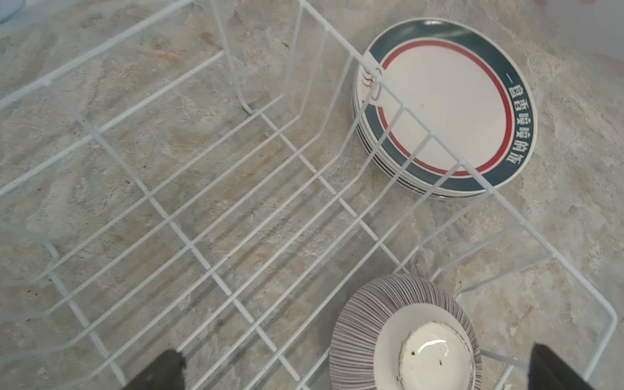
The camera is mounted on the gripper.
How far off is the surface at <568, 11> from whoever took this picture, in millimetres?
Maybe 446 millimetres.

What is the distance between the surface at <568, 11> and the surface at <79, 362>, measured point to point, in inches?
Roughly 25.8 inches.

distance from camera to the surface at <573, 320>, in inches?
It's 12.4 inches away.

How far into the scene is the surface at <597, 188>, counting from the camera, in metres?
The surface at <597, 188> sits about 0.354 metres away.

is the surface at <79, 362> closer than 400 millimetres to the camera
yes

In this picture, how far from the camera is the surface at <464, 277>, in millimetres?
The surface at <464, 277> sits about 319 millimetres away.

